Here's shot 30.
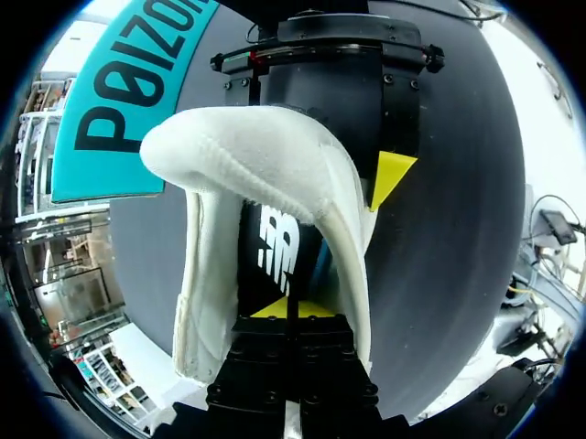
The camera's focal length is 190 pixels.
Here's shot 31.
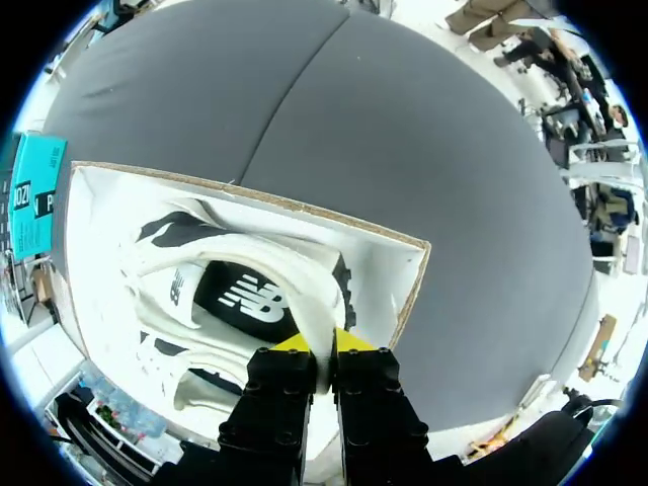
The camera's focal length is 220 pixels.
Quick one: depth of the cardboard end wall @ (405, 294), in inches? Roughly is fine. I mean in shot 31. 5 inches
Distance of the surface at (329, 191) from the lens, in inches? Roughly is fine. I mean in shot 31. 9 inches
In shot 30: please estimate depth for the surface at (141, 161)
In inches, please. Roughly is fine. 7 inches
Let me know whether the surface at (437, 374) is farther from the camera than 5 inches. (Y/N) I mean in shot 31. Y
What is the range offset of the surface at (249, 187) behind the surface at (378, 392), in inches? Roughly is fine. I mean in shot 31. 6 inches
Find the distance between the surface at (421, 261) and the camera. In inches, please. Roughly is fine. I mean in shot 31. 5 inches
